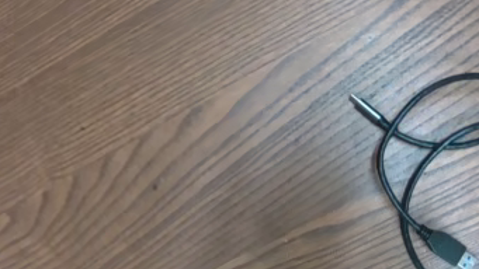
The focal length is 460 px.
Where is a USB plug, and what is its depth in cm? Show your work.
Pixel: (445, 247)
Opposite edges: (420, 229), (473, 265)
Apparent size = sqrt((473 - 420)**2 + (265 - 229)**2) = 64 px
Actual size ~ 4.4 cm
Depth = focal length * actual size / apparent size = 460 * 4.4 / 64 = 31.6 cm
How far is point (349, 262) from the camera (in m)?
0.338
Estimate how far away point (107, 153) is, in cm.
36.7
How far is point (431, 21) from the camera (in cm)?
33.5
